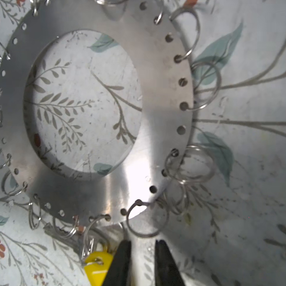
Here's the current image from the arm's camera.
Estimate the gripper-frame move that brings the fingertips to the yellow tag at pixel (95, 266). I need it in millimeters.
26mm left, 24mm down and 8mm forward
